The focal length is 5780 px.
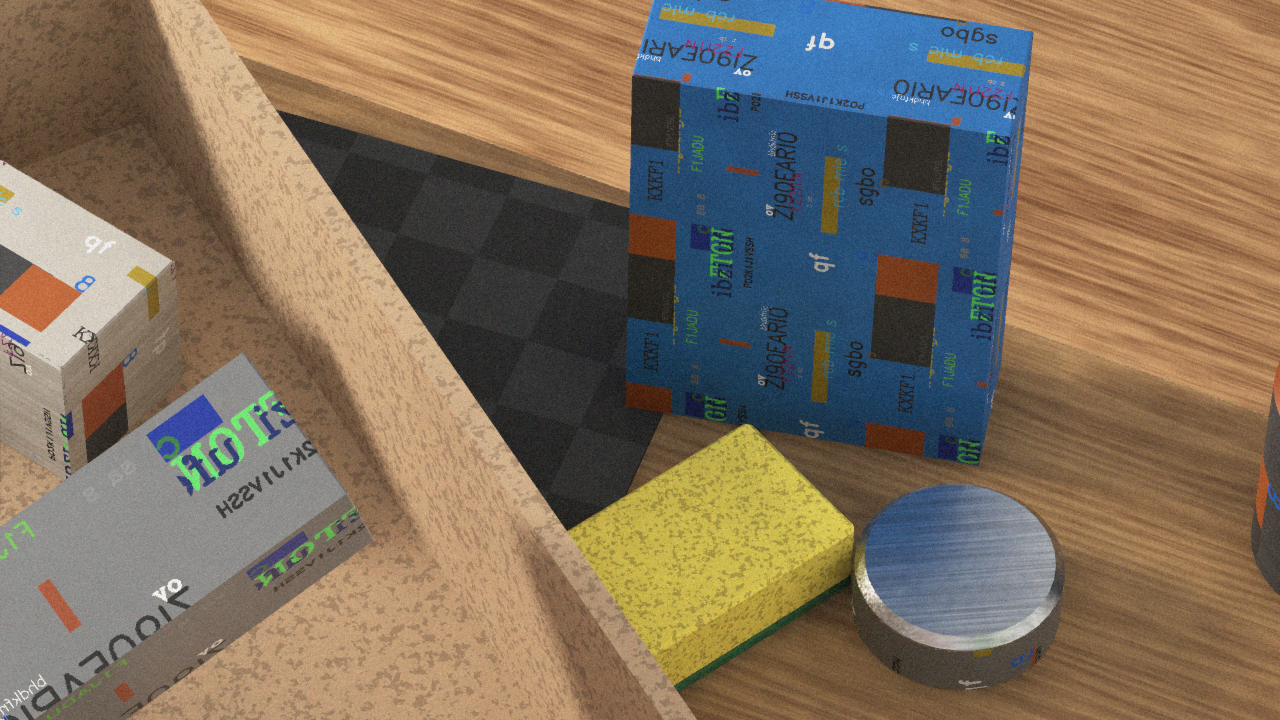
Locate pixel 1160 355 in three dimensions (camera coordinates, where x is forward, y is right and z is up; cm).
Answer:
(333.8, 30.0, 0.3)

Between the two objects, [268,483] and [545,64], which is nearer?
[268,483]

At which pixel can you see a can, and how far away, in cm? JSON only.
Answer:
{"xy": [957, 586], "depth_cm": 231.8}

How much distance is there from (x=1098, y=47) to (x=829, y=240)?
1.207 m

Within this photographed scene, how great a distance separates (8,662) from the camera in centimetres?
214.3

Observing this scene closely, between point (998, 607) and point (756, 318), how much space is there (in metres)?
0.156

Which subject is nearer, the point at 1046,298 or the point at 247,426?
the point at 247,426

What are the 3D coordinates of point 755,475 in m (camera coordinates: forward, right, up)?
(2.346, 0.047, -0.047)

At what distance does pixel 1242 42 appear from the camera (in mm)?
3495

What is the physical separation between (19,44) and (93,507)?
34.2cm

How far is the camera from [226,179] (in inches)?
95.40

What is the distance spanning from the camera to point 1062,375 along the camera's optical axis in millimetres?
2434

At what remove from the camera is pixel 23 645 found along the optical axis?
7.034 ft

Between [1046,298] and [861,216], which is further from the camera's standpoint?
[1046,298]

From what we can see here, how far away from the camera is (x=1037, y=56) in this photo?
348.5 centimetres

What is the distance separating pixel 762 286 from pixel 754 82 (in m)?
0.114

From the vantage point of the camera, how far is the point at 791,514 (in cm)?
233.3

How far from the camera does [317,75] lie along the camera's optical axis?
3.467m
